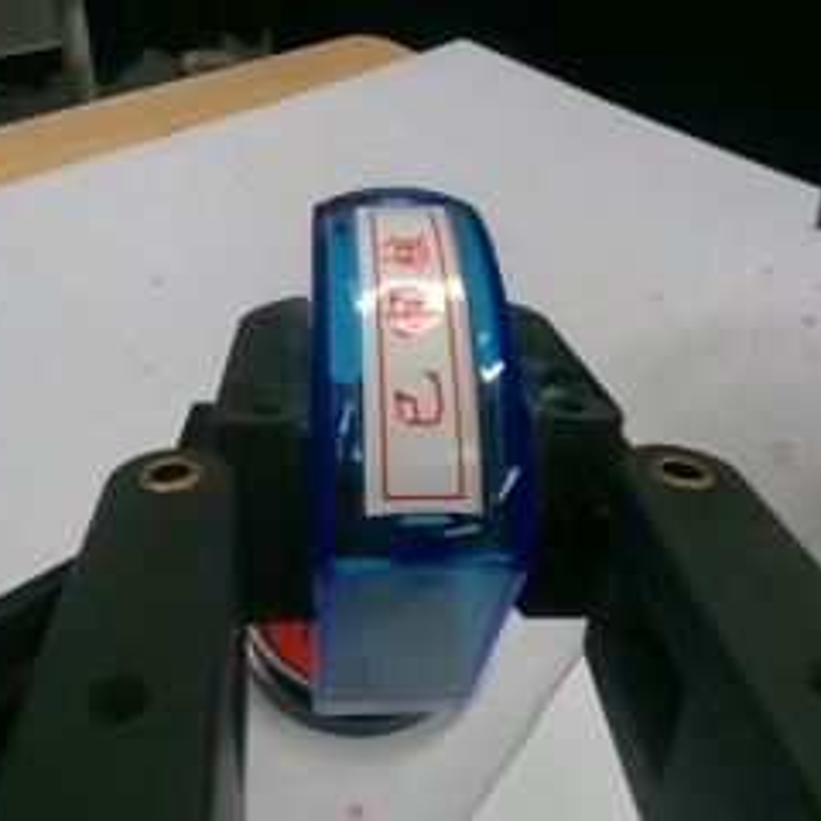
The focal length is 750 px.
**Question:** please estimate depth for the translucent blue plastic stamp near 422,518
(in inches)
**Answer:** Roughly 3.3in.

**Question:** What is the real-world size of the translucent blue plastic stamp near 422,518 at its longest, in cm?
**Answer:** Roughly 7.5cm.

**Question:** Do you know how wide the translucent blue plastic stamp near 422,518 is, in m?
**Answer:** Roughly 0.025m.

